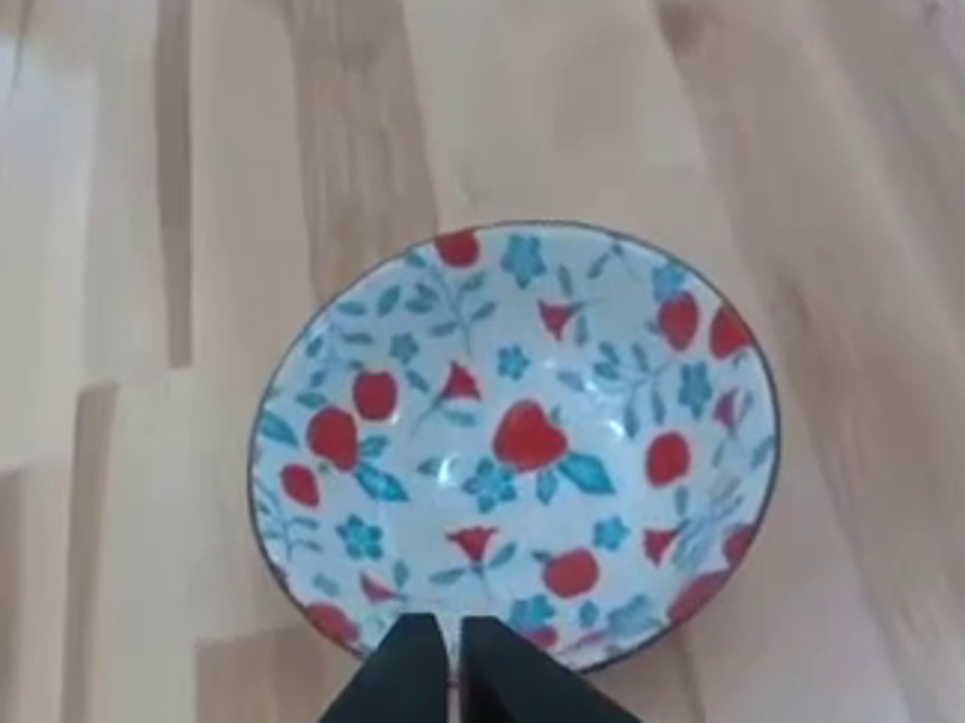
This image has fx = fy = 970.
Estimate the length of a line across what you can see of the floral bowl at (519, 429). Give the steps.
Actual size ≈ 11.9 cm
Edges: (258, 424), (775, 459)
Size in pixels = √((775 - 258)² + (459 - 424)²) = 518 px
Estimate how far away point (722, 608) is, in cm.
24.4
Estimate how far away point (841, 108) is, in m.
0.299
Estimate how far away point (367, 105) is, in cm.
36.0
